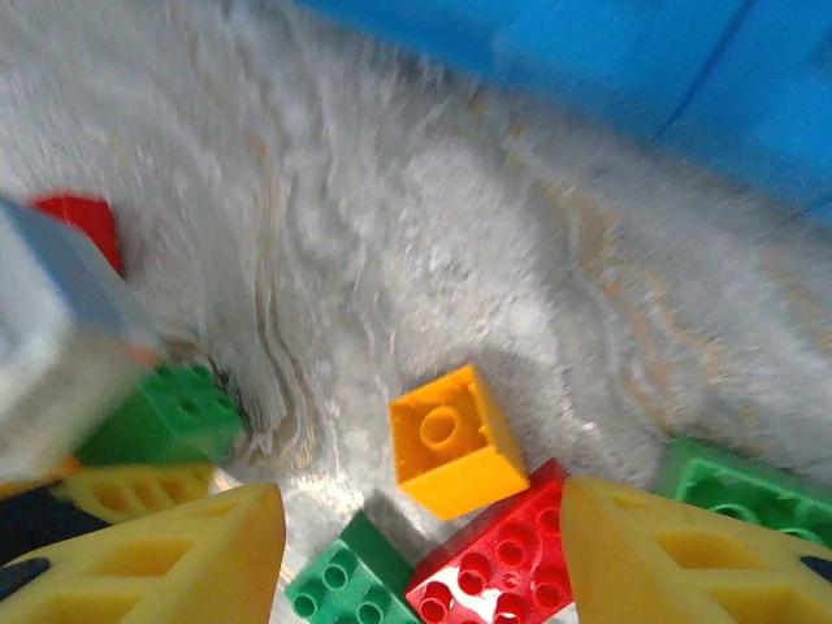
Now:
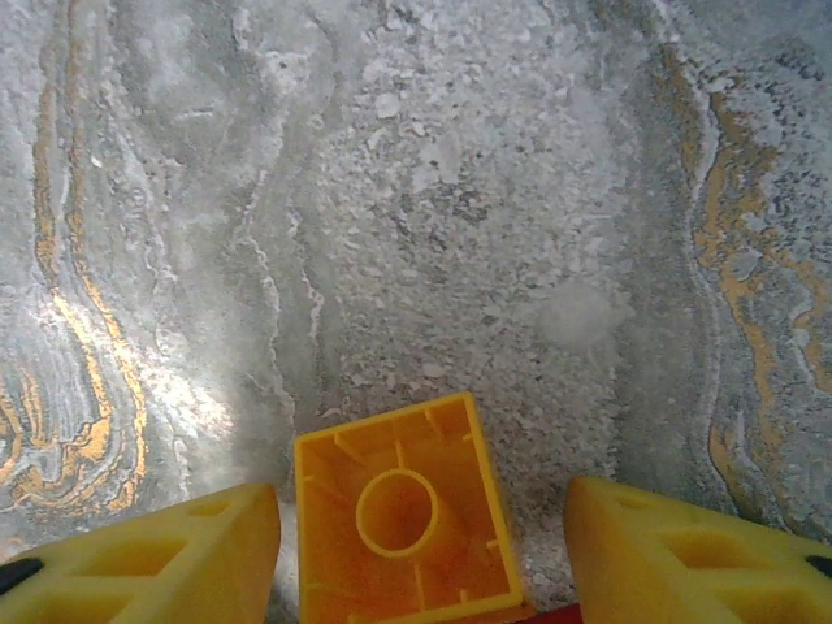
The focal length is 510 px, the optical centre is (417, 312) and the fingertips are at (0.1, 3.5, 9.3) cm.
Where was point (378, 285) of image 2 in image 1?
[421, 319]
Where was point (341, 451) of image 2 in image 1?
[412, 408]
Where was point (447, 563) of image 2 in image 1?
[464, 443]
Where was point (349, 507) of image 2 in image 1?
[417, 430]
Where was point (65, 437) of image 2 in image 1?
[274, 426]
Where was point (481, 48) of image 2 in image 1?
[450, 199]
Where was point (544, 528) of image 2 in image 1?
[536, 447]
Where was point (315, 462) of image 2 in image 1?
[399, 413]
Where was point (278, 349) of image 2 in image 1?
[376, 361]
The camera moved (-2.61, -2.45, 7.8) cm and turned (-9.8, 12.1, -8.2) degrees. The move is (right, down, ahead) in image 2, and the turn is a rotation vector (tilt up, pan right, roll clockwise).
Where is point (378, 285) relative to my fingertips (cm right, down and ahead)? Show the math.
Same point in image 1: (421, 319)
Lens distortion: small
With the camera's turn undone = (421, 319) rotated by (9.8, -12.1, 8.2) degrees = (317, 223)
Shift in y = 223 - 285 = -62 px
Pixels from centre = 223 - 312 = -89 px
Depth = (focal length · move down - pixels from centre · move ahead) / shift = (510 · (-2.45) - (-89) · 7.8) / (-62) = (-1249.5 - (-694.2)) / (-62) = -555.3 / (-62) = 9.0 cm
Right of the camera = (x - centre x) · depth / focal length = (378 - 417) · 9.0 / 510 = -0.7 cm
Down from the camera = (y - centre y) · depth / focal length = (285 - 312) · 9.0 / 510 = -0.5 cm
Offset = (right, down, depth) - fingertips = (-0.7, -0.5, 9.0) - (0.1, 3.5, 9.3) = (-0.8, -4.0, -0.3) cm
Would the fingertips close on that exact spot? no
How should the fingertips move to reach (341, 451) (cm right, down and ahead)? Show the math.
Same point in image 1: (412, 408)
Lens distortion: small
With the camera's turn undone = (412, 408) rotated by (9.8, -12.1, 8.2) degrees = (296, 311)
Shift in y = 311 - 451 = -140 px
Pixels from centre = 311 - 312 = -1 px
Depth = (focal length · move down - pixels from centre · move ahead) / shift = (510 · (-2.45) - (-1) · 7.8) / (-140) = (-1249.5 - (-7.8)) / (-140) = -1241.7 / (-140) = 8.9 cm
Right of the camera = (x - centre x) · depth / focal length = (341 - 417) · 8.9 / 510 = -1.3 cm
Down from the camera = (y - centre y) · depth / focal length = (451 - 312) · 8.9 / 510 = 2.4 cm
Offset = (right, down, depth) - fingertips = (-1.3, 2.4, 8.9) - (0.1, 3.5, 9.3) = (-1.4, -1.1, -0.4) cm
Would the fingertips close on that exact spot? maybe
